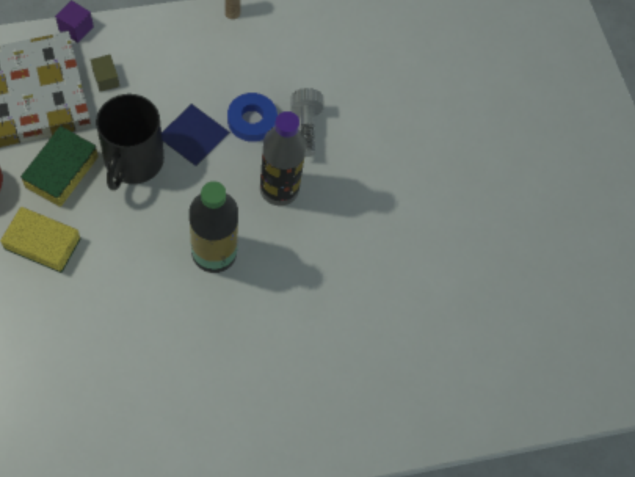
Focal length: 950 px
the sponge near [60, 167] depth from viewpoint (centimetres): 128
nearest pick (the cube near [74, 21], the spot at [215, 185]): spot at [215, 185]
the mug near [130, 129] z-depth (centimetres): 133
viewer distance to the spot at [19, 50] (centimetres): 135
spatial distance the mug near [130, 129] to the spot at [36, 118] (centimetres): 13
